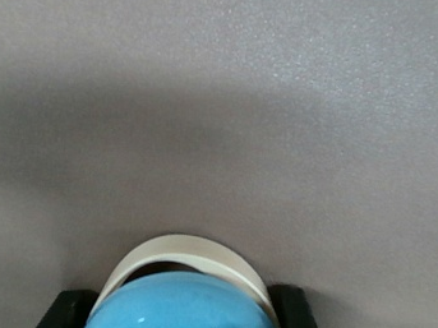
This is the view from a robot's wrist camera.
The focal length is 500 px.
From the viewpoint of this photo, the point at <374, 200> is 150 mm away.
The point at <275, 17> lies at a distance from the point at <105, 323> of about 95 mm.
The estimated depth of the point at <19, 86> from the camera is 143 mm.
